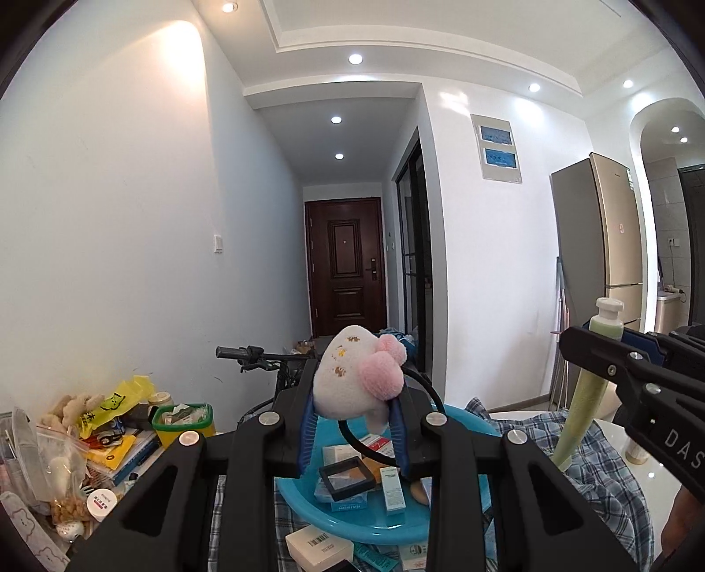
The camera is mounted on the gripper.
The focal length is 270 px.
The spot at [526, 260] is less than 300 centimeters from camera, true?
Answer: yep
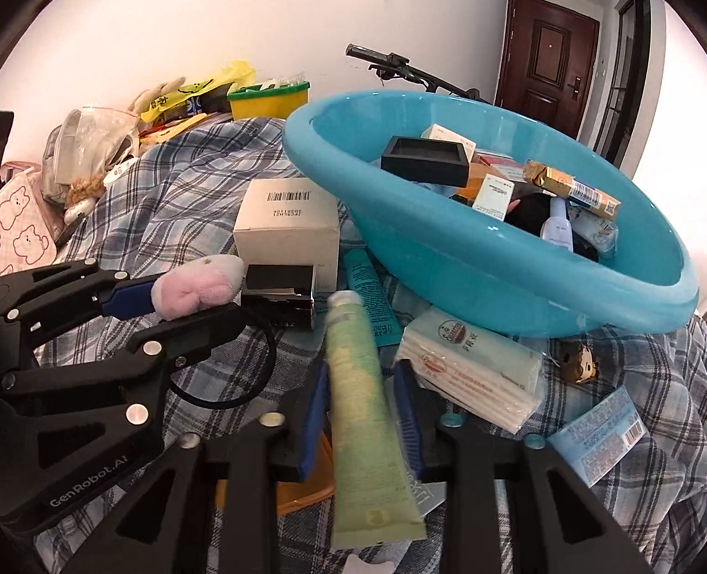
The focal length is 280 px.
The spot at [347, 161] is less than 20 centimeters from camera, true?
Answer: yep
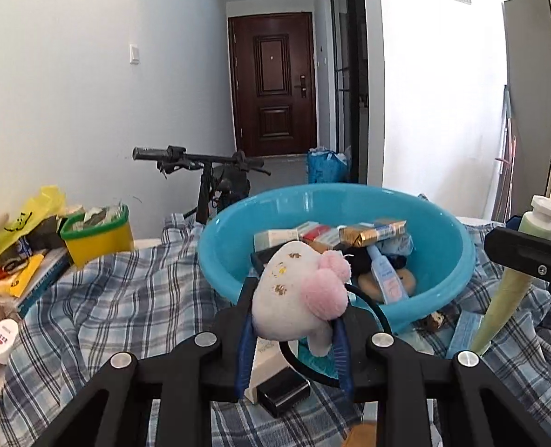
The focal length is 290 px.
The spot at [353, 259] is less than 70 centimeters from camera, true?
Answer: yep
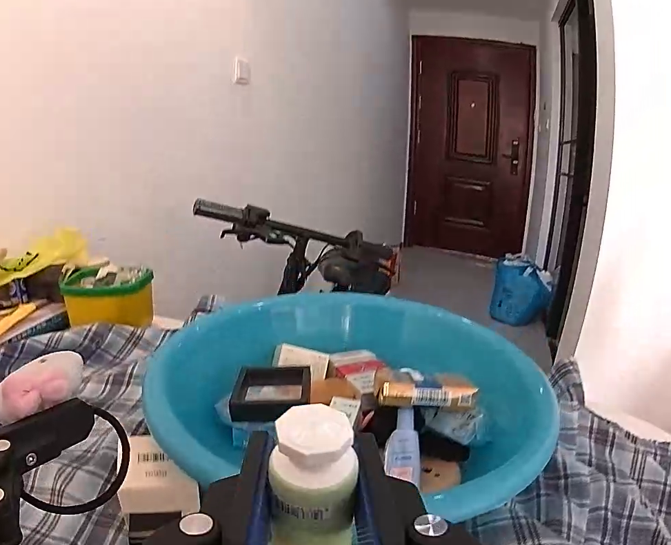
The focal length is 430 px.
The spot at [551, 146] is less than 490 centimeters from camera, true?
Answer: yep
